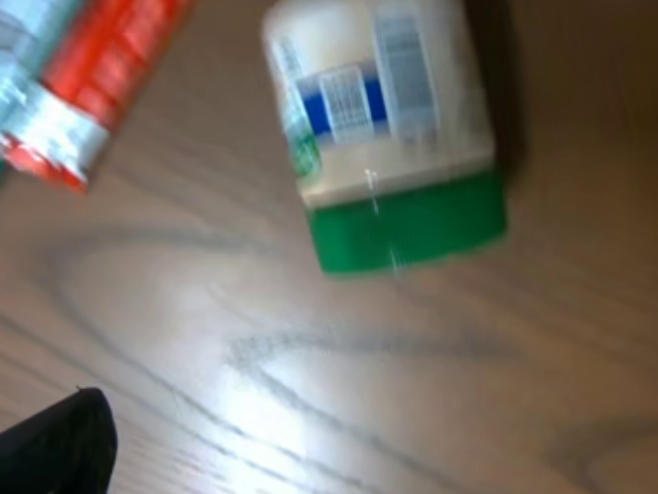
Suppose each object is pasted where the other one was. Is the green-lidded Knorr jar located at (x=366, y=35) now to the left or right of the red packet located at (x=59, y=128)?
left
Pulling a blind down over this picture from the top, which disappears first: the red packet located at (x=59, y=128) or the green-lidded Knorr jar?
the green-lidded Knorr jar
From the camera's view, which side of the red packet located at (x=59, y=128) faces away from the green-lidded Knorr jar, left or right, so a sideways reach there won't hit the green-lidded Knorr jar?
left
